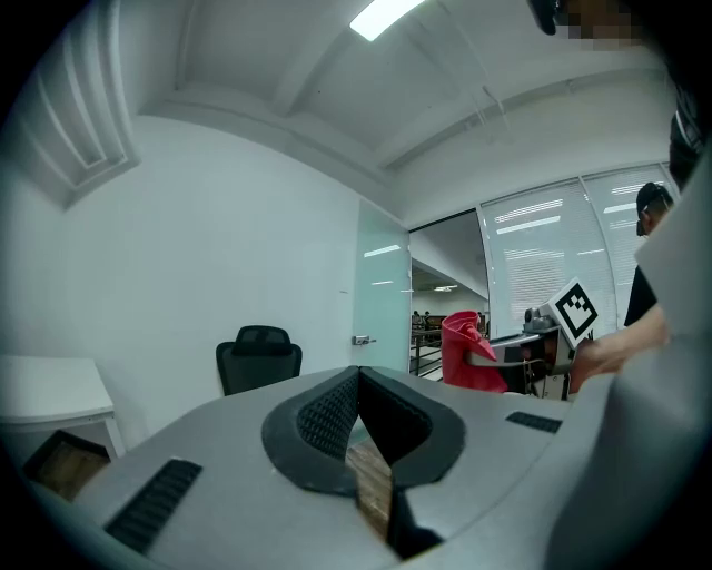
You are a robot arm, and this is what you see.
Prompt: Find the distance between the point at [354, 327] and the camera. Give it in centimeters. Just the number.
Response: 145.1

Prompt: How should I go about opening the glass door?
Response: Hold its metal handle and move it gently.

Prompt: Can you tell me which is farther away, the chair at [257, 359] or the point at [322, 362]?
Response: point at [322, 362]

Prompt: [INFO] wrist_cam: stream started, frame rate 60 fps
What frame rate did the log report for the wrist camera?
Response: The log reported a frame rate of 60 fps.

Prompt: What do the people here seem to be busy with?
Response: Someone seems to be handling a device with a black-and-white square marker on it, though the exact task isn't clear.

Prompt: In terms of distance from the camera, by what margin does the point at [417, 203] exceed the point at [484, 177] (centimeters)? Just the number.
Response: 66.0

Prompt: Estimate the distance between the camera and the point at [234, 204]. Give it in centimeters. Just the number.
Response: 95.4

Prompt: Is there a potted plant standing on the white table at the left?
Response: No, there is no potted plant on that table.

